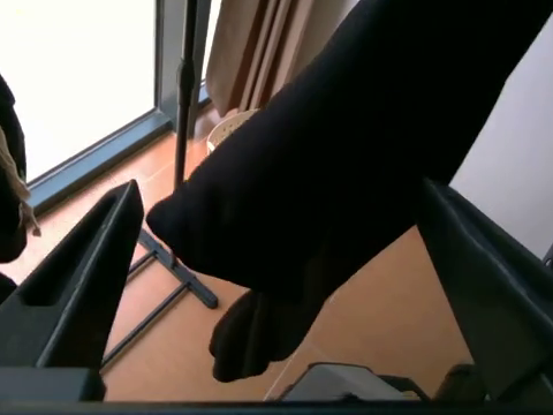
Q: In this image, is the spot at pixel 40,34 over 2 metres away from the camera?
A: No.
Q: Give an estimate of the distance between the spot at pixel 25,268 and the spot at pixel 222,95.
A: 1.04 metres.
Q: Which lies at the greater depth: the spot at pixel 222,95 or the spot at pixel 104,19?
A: The spot at pixel 222,95.
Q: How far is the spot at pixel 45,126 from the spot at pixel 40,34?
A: 0.35 metres.
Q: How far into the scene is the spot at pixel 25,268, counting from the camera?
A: 1.19 metres.
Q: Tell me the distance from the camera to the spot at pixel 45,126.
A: 1.31 metres.
